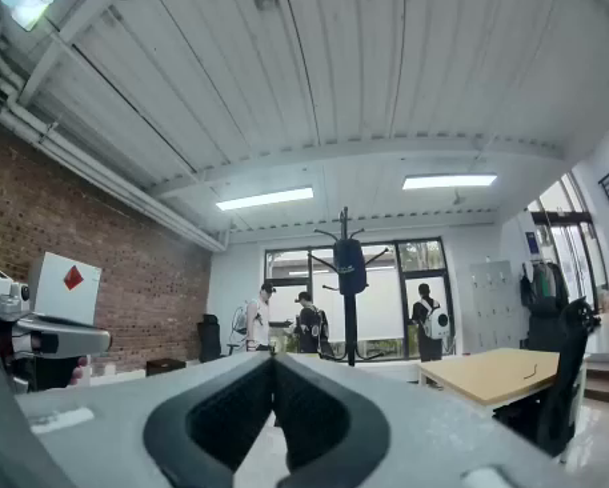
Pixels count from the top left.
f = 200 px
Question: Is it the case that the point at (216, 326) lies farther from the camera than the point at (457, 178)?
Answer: Yes

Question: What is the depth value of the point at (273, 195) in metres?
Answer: 2.24

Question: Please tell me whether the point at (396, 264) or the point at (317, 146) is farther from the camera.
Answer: point at (396, 264)

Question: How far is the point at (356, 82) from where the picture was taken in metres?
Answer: 1.40

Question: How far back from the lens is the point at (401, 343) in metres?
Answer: 3.24

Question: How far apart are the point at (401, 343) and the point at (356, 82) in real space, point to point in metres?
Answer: 3.77

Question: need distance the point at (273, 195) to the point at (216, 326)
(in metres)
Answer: 2.32

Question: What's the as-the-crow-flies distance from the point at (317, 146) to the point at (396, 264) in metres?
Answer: 2.67

